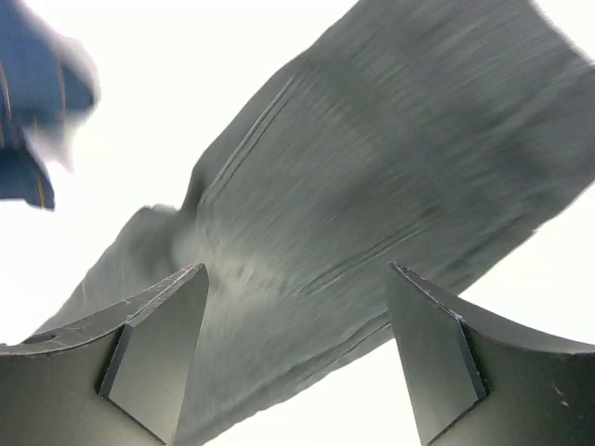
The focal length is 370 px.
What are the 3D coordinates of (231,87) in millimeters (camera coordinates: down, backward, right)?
(-99, -269, -47)

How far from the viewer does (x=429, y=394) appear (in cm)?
9.9

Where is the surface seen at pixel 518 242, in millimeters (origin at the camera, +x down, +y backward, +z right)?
(13, -230, 142)

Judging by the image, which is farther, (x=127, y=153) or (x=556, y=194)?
(x=127, y=153)

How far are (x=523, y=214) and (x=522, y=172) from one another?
0.026 metres

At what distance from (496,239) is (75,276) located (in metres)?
0.353

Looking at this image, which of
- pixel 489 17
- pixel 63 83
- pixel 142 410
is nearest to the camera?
pixel 142 410

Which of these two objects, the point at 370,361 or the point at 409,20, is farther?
the point at 370,361

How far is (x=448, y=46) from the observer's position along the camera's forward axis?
216 millimetres

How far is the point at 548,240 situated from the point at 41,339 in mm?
260

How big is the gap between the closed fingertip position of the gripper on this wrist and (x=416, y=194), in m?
0.120

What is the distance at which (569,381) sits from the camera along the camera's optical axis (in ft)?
0.158

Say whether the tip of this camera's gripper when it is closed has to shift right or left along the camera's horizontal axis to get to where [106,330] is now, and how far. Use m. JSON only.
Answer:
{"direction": "left", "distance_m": 0.042}

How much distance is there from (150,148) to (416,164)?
0.206m

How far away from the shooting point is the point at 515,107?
21.1 centimetres

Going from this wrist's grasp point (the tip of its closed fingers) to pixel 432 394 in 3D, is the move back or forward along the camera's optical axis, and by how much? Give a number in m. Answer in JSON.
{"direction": "back", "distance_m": 0.051}

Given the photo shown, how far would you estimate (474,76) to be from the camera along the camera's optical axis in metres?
0.214

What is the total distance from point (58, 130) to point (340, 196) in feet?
0.838

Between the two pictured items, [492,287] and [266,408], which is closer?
[492,287]

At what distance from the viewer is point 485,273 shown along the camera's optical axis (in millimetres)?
239

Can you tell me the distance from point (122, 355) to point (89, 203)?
0.935ft

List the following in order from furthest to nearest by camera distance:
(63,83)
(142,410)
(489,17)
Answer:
1. (63,83)
2. (489,17)
3. (142,410)

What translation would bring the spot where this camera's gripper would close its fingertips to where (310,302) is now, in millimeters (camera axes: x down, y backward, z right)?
(38, -117, 11)

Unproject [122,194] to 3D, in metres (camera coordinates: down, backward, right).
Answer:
(-0.023, -0.311, -0.146)

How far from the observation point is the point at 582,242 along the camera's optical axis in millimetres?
221

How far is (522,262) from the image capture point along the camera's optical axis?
232mm

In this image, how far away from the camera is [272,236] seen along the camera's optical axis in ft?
0.854
